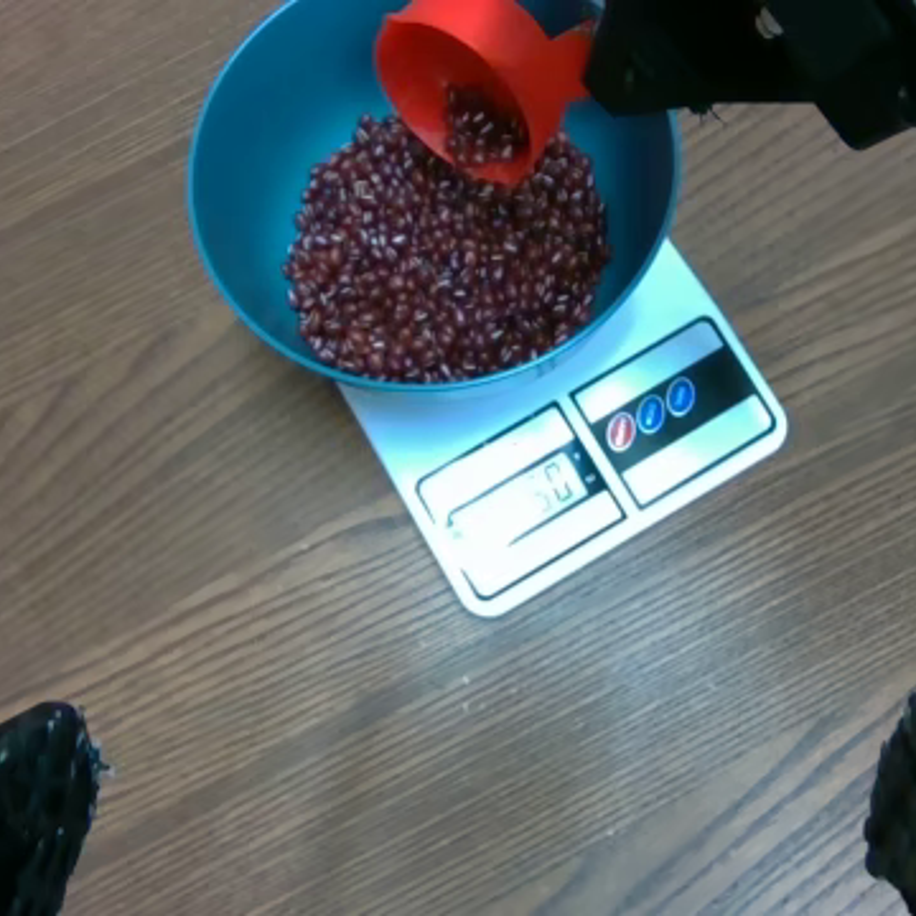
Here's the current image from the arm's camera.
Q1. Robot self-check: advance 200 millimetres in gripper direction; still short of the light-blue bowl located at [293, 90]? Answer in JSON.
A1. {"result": true}

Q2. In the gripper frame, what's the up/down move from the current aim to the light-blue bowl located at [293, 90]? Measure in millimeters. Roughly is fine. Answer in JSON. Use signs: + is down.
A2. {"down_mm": -61}

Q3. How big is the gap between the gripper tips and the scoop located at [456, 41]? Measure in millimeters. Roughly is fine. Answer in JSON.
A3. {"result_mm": 237}

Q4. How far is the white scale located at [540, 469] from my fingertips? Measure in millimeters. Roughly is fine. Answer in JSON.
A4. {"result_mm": 243}

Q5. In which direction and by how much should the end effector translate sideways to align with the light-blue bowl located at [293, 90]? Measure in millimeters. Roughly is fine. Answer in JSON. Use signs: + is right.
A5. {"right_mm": -78}

